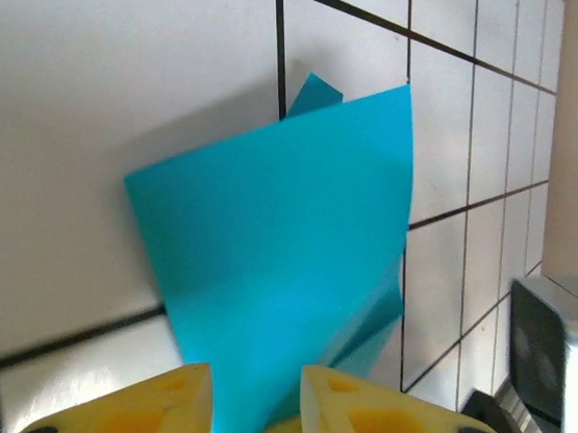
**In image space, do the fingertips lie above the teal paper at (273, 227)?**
no

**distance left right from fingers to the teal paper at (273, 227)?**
right by 0.006m

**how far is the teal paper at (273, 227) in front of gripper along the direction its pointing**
0.050m

